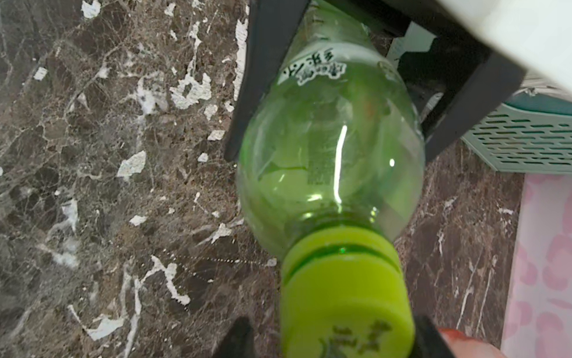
Camera distance of the spot at pixel (x=492, y=320)? (Unit: centimeters) No need to be exact.
56 centimeters

In the actual world, the spot at pixel (x=175, y=138) is how far from the spot at pixel (x=492, y=320)? (Unit: centimeters) No need to be exact.
50 centimeters

Please compare the spot at pixel (x=536, y=104) and the spot at pixel (x=453, y=341) and say which is nearer to the camera.
the spot at pixel (x=453, y=341)

Would the spot at pixel (x=238, y=346) be farther from the viewpoint than the spot at pixel (x=412, y=146)? Write 1 for yes and 0 for no.
0

Under 20 centimeters from the camera, the spot at pixel (x=175, y=138)? Write 1 for yes and 0 for no.
0

